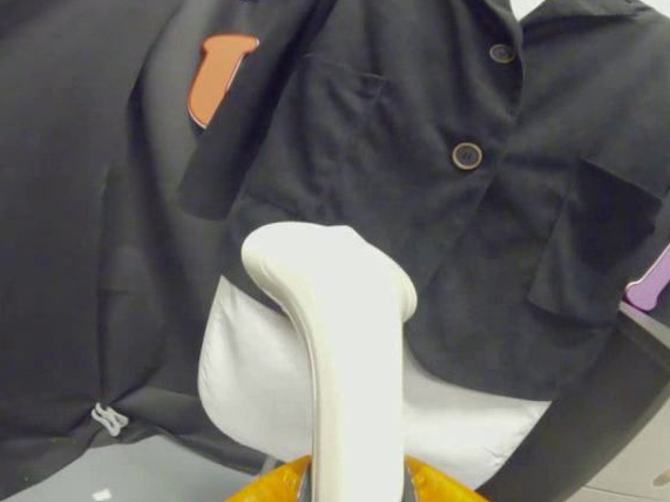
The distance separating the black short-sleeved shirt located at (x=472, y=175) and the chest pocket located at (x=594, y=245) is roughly 12.7 cm.
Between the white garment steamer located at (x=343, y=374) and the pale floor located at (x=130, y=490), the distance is 115.5 cm.
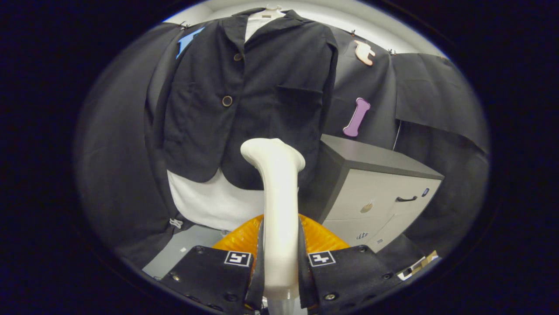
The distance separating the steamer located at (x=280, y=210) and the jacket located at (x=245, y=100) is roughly 24.2 cm.
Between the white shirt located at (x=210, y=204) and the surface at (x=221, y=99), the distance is 27.3 cm.
